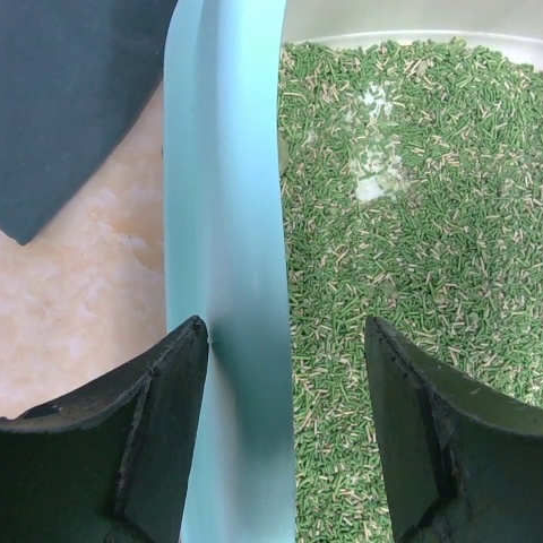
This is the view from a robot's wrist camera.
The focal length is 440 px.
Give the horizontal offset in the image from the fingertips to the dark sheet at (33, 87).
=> Probably 14.0 cm left.
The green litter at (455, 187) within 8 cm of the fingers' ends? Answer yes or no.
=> No.
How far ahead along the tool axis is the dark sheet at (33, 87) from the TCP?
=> Approximately 14.8 cm.
